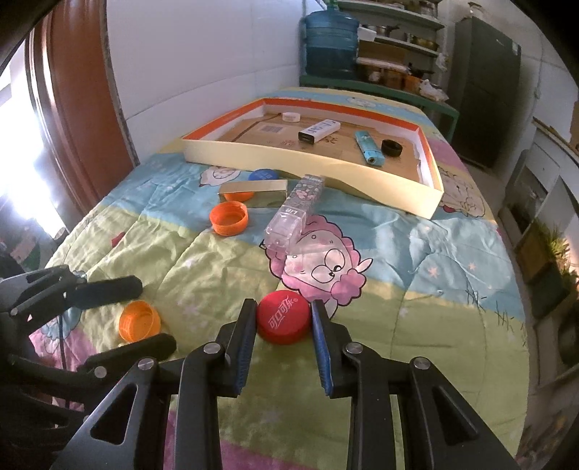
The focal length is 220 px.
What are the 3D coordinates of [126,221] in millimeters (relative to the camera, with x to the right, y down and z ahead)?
(-165, -26, 189)

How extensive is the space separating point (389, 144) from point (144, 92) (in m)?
0.378

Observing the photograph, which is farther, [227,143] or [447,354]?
[227,143]

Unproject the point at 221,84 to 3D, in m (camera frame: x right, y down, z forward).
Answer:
(-0.146, -0.367, 0.393)

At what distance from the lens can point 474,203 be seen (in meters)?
0.205

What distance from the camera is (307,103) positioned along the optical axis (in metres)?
0.348

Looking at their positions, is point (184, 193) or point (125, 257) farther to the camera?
point (184, 193)

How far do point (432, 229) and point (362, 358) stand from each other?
0.160m

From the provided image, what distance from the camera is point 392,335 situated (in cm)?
11.7

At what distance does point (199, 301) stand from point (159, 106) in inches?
13.23

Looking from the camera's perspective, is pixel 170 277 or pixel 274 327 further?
pixel 170 277

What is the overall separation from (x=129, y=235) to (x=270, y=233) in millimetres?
140

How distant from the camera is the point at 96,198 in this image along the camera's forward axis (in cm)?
22.9

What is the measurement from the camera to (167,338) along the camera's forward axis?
103 millimetres

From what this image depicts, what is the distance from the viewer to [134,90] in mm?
211

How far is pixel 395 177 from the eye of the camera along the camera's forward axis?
17.0cm

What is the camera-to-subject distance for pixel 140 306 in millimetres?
122
